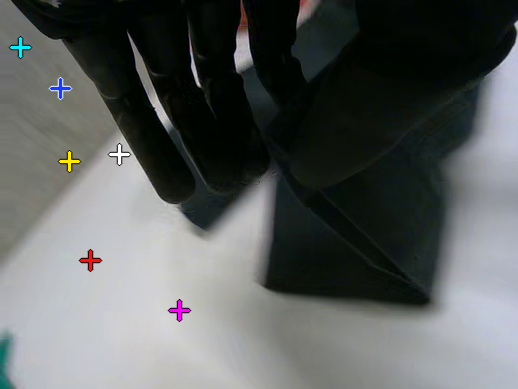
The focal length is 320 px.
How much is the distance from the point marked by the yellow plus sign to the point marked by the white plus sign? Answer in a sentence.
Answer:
My estimate is 12.0 cm.
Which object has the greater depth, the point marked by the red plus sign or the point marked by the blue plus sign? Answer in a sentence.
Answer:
I think the point marked by the blue plus sign.
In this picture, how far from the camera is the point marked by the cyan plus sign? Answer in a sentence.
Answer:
I'd say 59.9 cm.
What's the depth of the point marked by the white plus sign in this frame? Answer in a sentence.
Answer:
It's about 65.5 cm away.
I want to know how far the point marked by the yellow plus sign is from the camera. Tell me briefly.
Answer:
67.6 cm from the camera.
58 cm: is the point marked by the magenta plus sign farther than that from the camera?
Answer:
No
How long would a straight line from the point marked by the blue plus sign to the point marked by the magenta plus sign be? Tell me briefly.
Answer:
Estimated: 59.3 cm.
